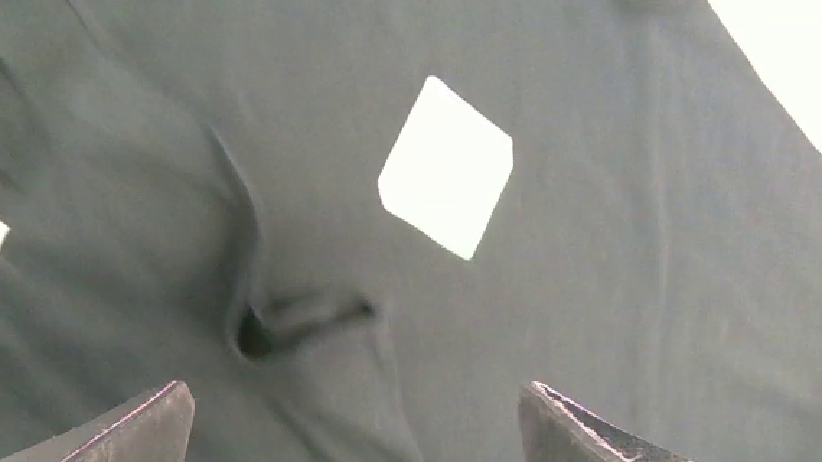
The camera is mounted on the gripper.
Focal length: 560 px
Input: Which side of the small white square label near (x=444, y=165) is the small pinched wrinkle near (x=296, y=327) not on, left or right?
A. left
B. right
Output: B
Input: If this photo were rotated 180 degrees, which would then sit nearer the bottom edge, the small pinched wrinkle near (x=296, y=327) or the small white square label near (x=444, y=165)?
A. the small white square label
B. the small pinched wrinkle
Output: A
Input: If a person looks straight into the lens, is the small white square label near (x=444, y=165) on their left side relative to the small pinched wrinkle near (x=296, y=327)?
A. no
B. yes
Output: B
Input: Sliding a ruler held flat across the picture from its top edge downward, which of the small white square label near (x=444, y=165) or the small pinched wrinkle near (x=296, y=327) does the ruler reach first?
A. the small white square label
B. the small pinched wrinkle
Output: A
